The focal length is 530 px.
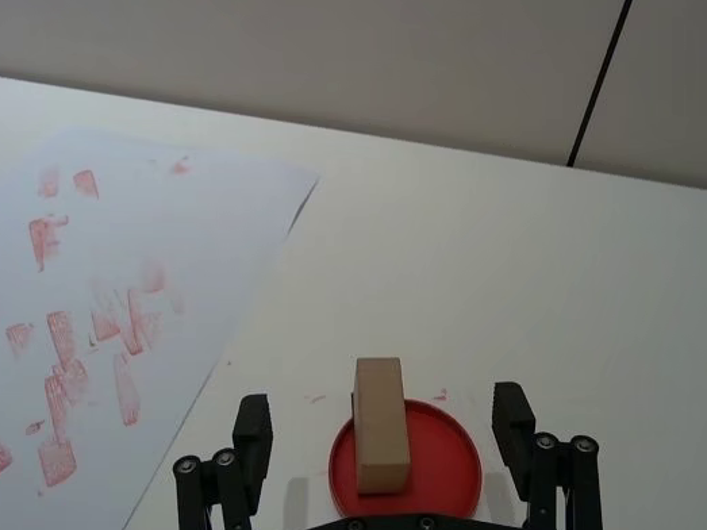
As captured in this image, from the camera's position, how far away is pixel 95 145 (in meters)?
0.405

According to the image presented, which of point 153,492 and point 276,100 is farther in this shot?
point 276,100

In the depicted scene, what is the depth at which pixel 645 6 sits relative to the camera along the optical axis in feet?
1.154

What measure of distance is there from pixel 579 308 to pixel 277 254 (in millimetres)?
192

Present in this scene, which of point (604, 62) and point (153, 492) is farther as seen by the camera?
point (604, 62)

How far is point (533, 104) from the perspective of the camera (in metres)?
0.409

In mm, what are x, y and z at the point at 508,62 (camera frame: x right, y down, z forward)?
(117, -152, 394)

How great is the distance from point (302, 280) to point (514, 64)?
0.230 meters

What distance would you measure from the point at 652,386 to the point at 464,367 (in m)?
0.106

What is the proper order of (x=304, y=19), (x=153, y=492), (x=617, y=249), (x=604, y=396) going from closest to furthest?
(x=153, y=492) → (x=604, y=396) → (x=617, y=249) → (x=304, y=19)

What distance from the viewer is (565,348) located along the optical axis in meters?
0.305

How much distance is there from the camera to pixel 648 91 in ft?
1.259

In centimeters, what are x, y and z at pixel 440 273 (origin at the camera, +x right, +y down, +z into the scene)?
(5.5, 0.6, 33.9)

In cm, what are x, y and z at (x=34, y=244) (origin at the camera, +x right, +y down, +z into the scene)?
(-19.9, -1.3, 33.6)

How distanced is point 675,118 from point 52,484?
0.461 meters

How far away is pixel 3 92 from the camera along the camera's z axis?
0.447m

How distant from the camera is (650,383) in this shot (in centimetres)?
29.2

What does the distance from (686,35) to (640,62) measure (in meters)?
0.031

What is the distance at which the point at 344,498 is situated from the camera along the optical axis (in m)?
0.243

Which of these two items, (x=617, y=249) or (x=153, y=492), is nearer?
(x=153, y=492)

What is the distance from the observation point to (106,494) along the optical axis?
0.815 ft

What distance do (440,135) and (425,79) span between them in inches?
1.94

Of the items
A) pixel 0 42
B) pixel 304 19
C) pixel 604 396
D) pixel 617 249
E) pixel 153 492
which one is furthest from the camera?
pixel 0 42
